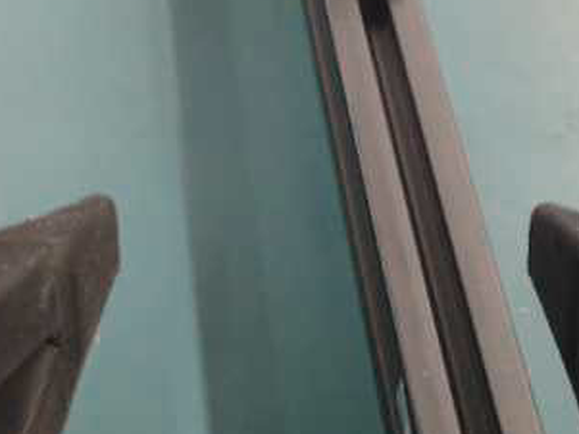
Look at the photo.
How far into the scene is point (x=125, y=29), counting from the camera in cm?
27.2 cm
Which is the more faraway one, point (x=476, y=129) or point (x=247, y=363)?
point (x=476, y=129)
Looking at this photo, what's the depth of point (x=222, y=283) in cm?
23.2 cm
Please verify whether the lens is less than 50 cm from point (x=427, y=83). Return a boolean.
true
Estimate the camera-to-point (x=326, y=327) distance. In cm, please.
22.7 cm
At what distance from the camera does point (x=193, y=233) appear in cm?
23.8 cm
